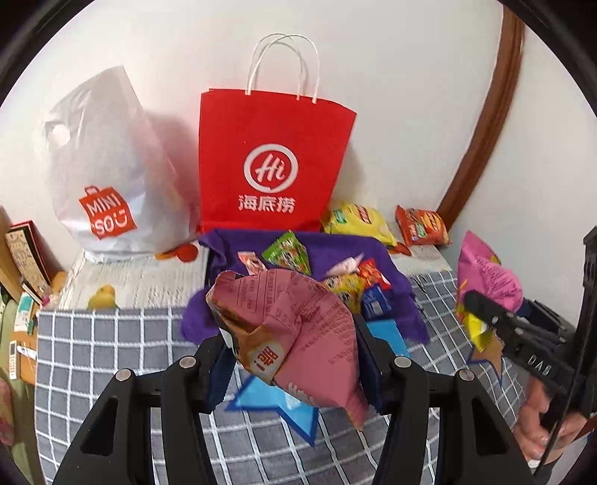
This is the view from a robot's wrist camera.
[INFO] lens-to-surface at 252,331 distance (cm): 8
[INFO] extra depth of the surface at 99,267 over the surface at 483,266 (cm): 17
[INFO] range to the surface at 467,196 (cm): 54
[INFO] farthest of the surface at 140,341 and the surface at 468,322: surface at 140,341
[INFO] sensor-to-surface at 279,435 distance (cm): 20
